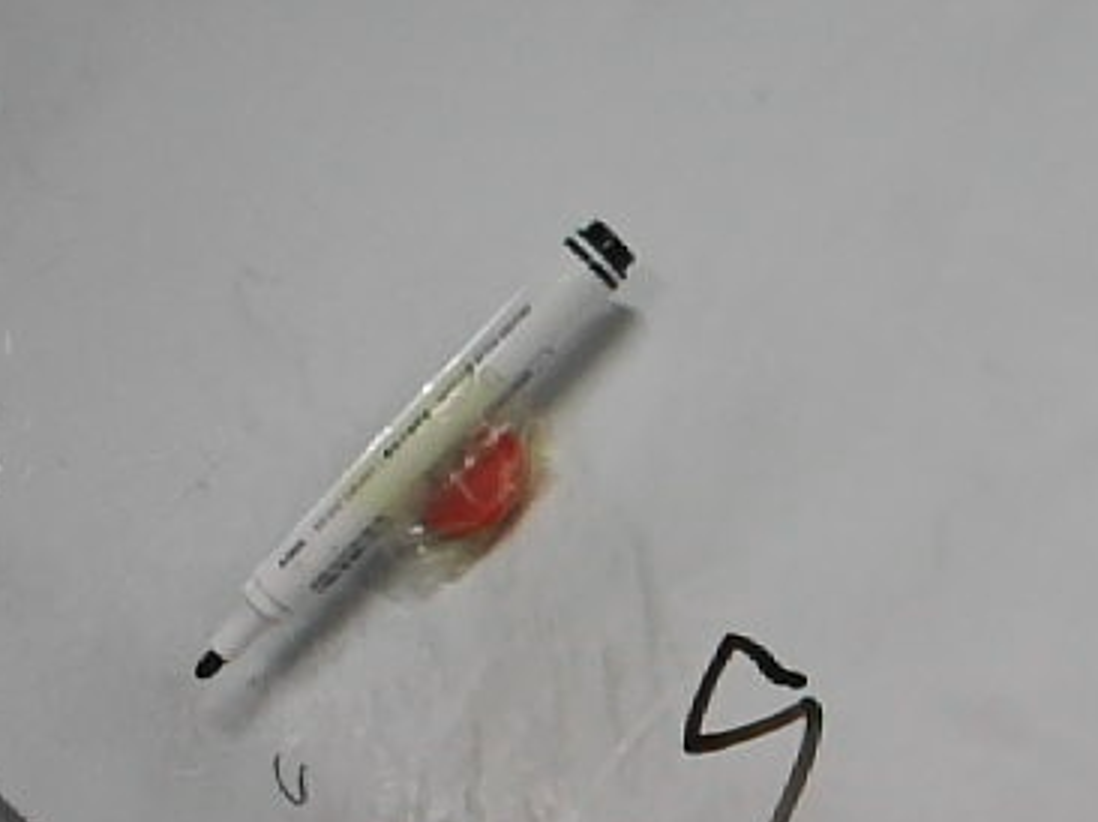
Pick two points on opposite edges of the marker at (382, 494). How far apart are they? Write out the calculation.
Actual size ≈ 13.1 cm
Edges: (242, 650), (617, 237)
Size in pixels = sqrt((617 - 242)^2 + (650 - 237)^2) = 558 px
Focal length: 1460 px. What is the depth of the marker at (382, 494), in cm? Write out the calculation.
Depth = focal length * actual size / size in pixels = 1460 * 13.1 / 558 = 34.3 cm
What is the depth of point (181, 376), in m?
0.417
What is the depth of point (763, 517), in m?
0.314
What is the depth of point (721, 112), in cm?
36.2
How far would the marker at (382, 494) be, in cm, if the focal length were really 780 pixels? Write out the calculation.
Depth = focal length * actual size / size in pixels = 780 * 13.1 / 558 = 18.3 cm
